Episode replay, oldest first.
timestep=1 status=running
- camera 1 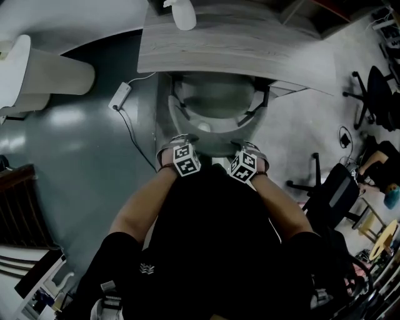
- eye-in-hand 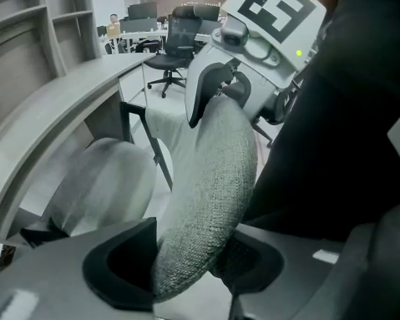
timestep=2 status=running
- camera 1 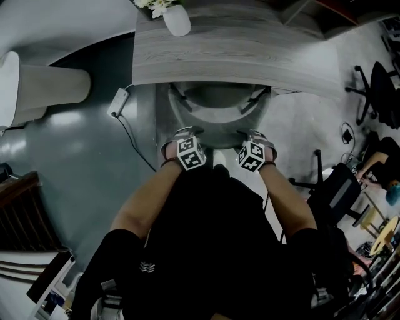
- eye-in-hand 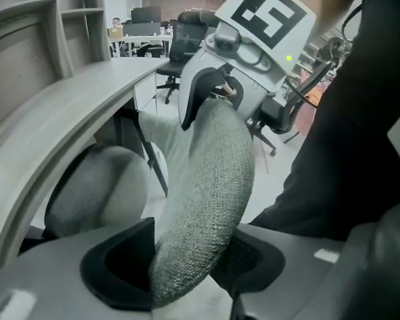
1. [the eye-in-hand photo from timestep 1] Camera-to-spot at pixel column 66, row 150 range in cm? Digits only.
50.0
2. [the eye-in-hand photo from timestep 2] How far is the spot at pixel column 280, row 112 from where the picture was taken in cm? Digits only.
88.5
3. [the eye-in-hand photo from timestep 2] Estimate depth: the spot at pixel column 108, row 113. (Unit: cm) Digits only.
30.3
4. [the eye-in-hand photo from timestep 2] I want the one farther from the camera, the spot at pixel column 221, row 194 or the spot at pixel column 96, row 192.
spot at pixel column 96, row 192
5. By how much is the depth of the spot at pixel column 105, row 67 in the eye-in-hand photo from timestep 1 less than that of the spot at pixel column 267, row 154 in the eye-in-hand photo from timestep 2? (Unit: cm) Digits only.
97.2
